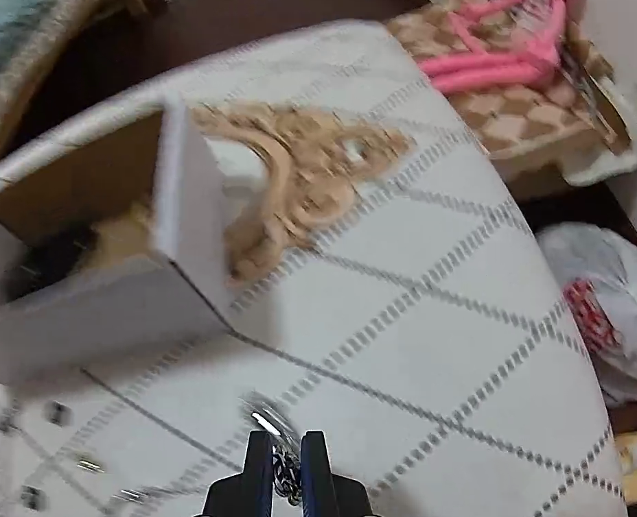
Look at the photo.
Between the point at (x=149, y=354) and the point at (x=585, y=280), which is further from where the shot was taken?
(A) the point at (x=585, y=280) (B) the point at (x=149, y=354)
(A) the point at (x=585, y=280)
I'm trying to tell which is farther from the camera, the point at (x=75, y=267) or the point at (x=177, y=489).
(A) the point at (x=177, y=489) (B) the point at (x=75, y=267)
(B) the point at (x=75, y=267)
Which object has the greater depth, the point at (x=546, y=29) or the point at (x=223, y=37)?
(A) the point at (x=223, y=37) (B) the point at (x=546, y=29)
(A) the point at (x=223, y=37)
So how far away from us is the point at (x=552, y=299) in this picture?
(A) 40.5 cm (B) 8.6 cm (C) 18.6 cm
(C) 18.6 cm
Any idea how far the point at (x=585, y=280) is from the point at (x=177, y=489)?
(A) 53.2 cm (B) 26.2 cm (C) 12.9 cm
(A) 53.2 cm
